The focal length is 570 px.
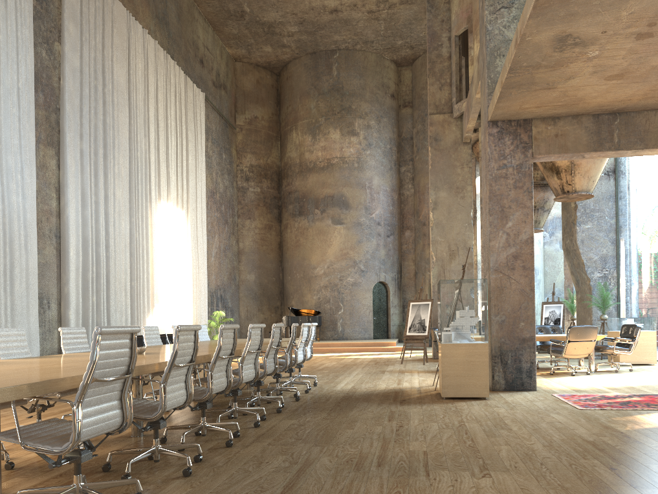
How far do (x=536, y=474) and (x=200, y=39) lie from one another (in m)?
19.4

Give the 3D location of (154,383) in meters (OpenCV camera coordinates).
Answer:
(-3.08, 2.40, 9.83)

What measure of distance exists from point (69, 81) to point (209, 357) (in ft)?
30.1

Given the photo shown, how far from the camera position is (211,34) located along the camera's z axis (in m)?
21.3

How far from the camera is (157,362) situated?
12.8 feet

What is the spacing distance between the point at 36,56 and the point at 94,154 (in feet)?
7.09

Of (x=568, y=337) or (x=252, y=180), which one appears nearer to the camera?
(x=568, y=337)

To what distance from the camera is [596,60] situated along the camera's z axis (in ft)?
21.7

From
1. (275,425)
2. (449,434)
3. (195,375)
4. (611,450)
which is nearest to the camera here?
(611,450)

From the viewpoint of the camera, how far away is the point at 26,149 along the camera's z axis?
10.4m

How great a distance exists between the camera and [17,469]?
3.92 metres

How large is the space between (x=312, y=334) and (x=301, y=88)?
16270mm

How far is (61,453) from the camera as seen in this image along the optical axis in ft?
8.75

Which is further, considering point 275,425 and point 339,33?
point 339,33

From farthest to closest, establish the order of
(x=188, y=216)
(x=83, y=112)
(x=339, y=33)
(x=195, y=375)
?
(x=339, y=33)
(x=188, y=216)
(x=83, y=112)
(x=195, y=375)

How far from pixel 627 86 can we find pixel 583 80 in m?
0.65

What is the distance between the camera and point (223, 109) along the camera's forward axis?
72.8 feet

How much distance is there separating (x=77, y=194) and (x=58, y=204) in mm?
473

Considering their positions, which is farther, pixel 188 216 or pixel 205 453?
pixel 188 216

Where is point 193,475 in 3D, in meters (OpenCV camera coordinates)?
(-0.92, 1.54, 3.68)

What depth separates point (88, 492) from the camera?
2859 mm

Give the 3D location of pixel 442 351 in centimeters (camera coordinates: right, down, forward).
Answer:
(147, 134, 722)

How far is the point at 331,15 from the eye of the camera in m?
20.8
